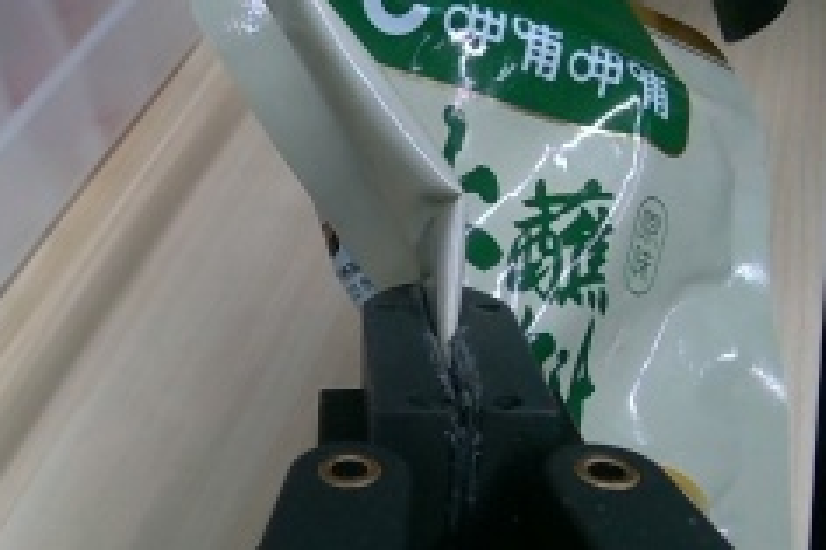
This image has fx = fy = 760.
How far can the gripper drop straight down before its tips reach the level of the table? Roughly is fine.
Around 9 cm
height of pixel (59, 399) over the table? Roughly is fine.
Around 0 cm
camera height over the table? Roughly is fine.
Around 19 cm
